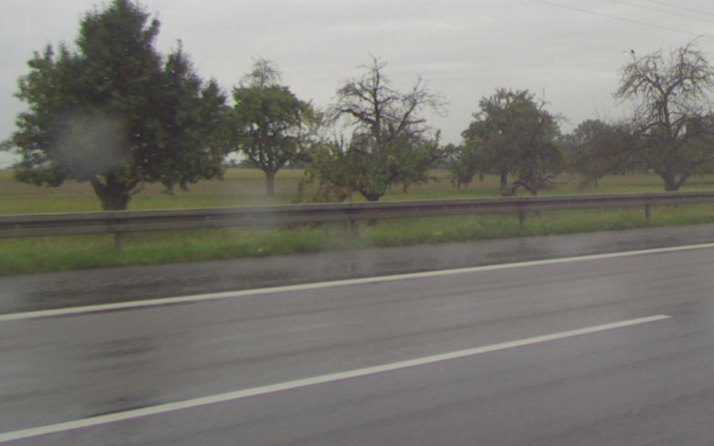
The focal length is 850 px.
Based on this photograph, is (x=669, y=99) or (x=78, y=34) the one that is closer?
(x=78, y=34)

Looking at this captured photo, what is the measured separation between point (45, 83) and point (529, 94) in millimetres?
44627

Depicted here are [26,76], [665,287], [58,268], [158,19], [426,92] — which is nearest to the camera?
[665,287]

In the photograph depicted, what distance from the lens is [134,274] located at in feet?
38.8

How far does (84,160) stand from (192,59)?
514cm

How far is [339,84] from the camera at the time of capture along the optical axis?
111 feet

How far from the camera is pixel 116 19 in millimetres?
30093

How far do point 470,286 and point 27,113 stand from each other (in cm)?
2625

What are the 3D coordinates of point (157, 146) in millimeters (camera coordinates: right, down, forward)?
(-6794, -2632, 31154)

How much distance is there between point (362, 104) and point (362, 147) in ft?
5.93

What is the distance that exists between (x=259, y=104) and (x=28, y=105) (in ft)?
87.9

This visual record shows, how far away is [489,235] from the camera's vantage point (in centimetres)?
1589

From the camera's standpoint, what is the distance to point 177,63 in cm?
3083

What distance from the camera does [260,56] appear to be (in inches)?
2179

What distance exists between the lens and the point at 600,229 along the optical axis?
17.4m

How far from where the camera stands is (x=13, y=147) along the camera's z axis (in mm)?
32293

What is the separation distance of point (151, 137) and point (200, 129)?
2202 millimetres

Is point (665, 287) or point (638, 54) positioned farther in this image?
point (638, 54)

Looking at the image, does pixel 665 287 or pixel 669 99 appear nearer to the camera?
pixel 665 287

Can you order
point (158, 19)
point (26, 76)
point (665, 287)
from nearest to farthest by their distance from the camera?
1. point (665, 287)
2. point (26, 76)
3. point (158, 19)

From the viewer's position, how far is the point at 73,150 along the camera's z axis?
28.7 m

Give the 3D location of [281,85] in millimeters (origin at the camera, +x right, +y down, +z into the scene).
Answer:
(-4650, -8543, 55674)

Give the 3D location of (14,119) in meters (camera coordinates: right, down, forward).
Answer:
(-11.57, -3.51, 31.62)
